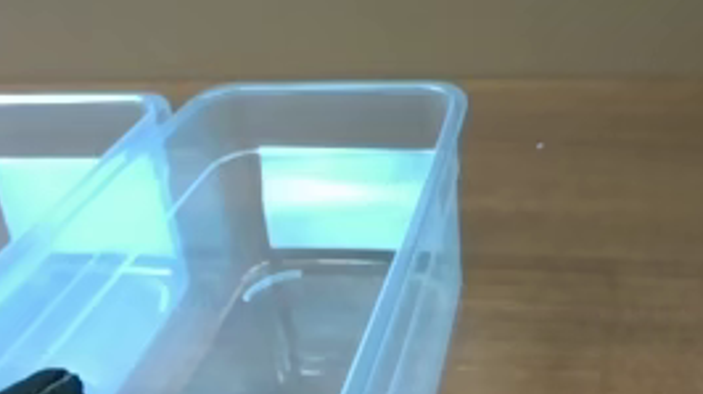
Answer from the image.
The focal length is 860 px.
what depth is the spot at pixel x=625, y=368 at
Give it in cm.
The spot at pixel x=625, y=368 sits about 35.2 centimetres away.
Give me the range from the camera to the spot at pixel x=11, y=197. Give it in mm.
Close to 465 millimetres.
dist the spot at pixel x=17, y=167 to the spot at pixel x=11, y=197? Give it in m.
Around 0.018 metres.
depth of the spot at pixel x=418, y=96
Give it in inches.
I'd say 15.0 inches.
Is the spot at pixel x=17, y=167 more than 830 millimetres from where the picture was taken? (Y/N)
N
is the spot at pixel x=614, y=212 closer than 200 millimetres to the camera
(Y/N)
N
